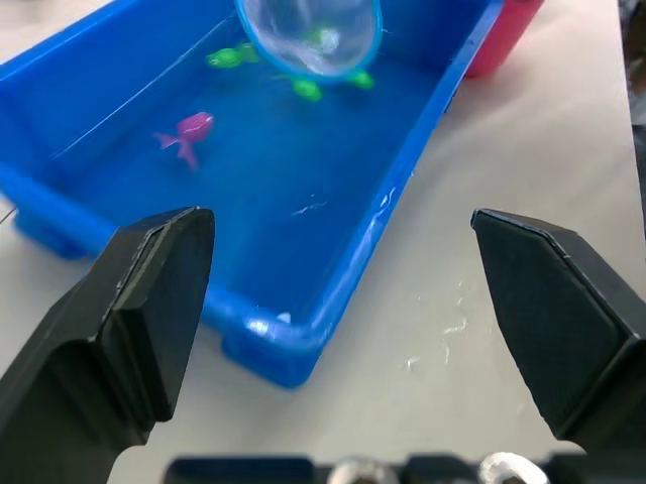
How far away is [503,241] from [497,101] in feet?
0.996

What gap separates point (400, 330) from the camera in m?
0.219

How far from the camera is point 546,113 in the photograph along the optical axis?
340mm

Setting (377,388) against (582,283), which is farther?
(377,388)

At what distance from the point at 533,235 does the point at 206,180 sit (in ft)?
0.642

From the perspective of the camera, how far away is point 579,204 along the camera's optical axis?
0.285 m

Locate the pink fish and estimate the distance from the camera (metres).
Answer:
(187, 130), 0.239 metres

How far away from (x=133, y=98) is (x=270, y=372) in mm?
181

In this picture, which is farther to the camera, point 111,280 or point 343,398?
point 343,398

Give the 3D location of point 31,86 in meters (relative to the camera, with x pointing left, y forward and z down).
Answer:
(0.132, 0.179, -0.070)

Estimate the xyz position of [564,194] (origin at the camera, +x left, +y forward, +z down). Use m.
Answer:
(-0.181, 0.289, -0.034)

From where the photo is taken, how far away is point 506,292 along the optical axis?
8.5 cm

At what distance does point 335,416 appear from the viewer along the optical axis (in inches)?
7.45

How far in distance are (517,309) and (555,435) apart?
0.023 m

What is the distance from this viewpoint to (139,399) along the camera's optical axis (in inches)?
2.50

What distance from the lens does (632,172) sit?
0.310 meters

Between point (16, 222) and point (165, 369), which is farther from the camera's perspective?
point (16, 222)

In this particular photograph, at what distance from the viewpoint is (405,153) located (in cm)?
18.0
